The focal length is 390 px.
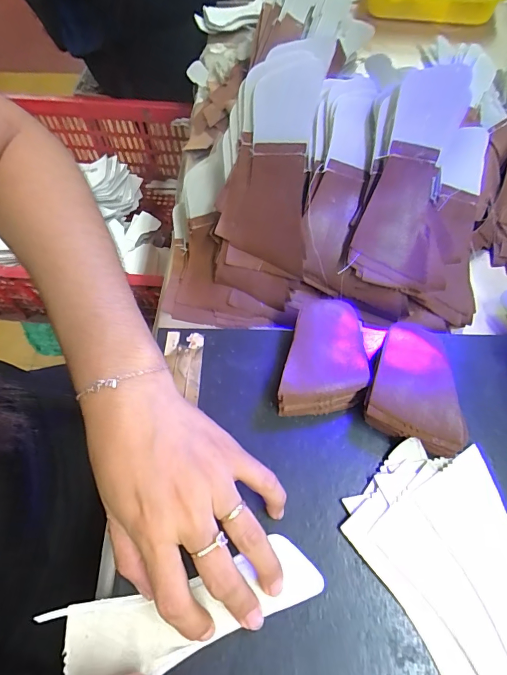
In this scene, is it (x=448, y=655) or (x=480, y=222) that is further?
(x=480, y=222)

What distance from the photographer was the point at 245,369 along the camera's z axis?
0.984 ft

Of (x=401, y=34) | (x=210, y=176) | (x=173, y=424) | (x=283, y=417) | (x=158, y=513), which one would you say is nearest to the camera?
(x=158, y=513)

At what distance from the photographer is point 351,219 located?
1.010 ft

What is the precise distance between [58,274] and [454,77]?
303 millimetres

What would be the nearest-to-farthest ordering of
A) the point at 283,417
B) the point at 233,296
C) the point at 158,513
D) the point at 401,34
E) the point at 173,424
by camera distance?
1. the point at 158,513
2. the point at 173,424
3. the point at 283,417
4. the point at 233,296
5. the point at 401,34

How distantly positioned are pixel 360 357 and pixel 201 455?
133 millimetres

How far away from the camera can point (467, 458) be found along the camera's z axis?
0.26 metres

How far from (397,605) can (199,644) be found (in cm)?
11.9

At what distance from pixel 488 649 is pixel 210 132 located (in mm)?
490

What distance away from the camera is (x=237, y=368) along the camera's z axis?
30.0cm

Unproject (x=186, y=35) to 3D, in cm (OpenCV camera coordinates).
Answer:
(-9.9, -44.8, 57.1)

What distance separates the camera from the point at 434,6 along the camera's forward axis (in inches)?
20.80

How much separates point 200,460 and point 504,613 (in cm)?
19.6

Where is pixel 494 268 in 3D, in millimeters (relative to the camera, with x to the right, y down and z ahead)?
(229, -65, 368)

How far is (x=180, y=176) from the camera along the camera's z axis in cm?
89.0

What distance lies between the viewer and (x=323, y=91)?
28.7 cm

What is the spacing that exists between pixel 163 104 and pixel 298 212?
1.933ft

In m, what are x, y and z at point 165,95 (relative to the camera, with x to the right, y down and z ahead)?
(-0.164, -0.449, 0.717)

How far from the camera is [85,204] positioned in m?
0.27

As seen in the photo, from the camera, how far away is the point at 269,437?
10.79 inches

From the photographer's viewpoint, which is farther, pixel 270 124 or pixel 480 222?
pixel 480 222

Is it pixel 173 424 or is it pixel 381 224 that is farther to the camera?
pixel 381 224
